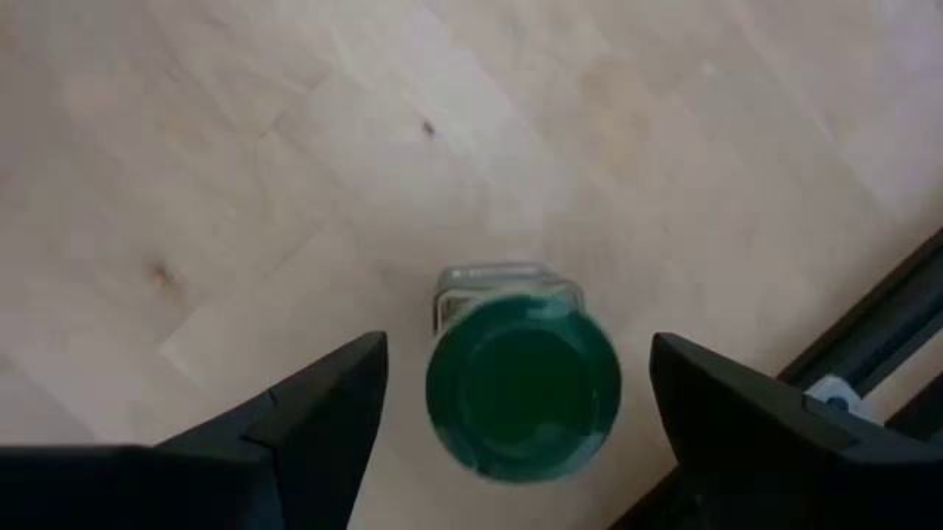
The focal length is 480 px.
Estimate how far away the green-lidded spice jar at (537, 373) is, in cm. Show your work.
Actual size ≈ 4.1 cm
Endpoints: (426, 373), (619, 373)
Apparent size = 619 − 426 = 193 px
Distance = focal length × actual size ÷ apparent size = 480 × 4.1 ÷ 193 = 10.2 cm
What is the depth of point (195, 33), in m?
0.201
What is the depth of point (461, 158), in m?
0.208
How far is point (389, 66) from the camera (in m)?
0.205
